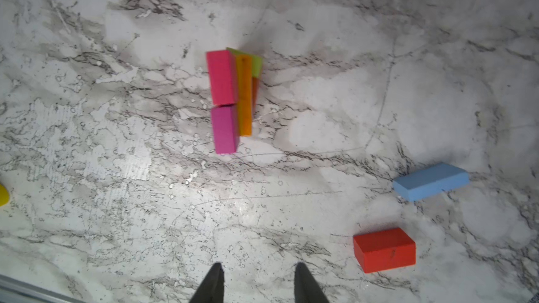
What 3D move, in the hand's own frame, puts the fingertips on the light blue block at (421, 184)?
Go 173 millimetres right, 34 millimetres down and 119 millimetres forward.
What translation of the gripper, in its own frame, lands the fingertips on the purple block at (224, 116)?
The TCP reaches the purple block at (224, 116) after a tool-frame translation of 22 millimetres left, 49 millimetres up and 72 millimetres forward.
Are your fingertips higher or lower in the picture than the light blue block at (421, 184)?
The fingertips are lower in the picture.
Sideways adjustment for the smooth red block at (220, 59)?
About 23 millimetres left, I think.
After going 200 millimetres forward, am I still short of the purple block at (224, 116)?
No
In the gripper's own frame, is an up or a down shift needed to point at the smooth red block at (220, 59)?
For pointing at the smooth red block at (220, 59), the required vertical shift in the gripper's own frame is up.
